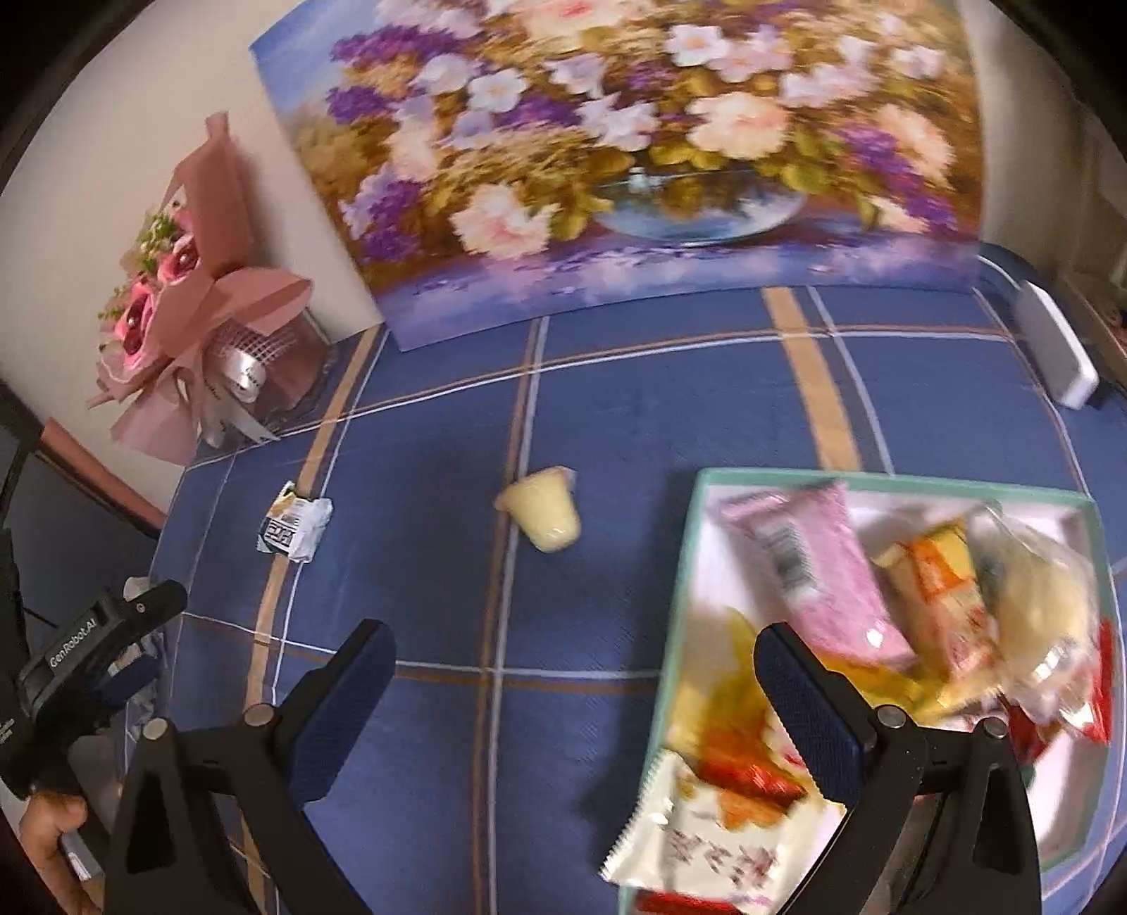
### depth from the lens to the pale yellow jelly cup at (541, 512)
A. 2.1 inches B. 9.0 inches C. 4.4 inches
B.

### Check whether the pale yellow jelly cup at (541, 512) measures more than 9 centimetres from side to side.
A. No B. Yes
A.

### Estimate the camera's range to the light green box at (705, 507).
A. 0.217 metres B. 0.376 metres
A.

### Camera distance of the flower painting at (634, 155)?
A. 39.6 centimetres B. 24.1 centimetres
B.

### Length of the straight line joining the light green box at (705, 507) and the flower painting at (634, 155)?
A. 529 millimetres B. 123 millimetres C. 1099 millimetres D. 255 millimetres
D.

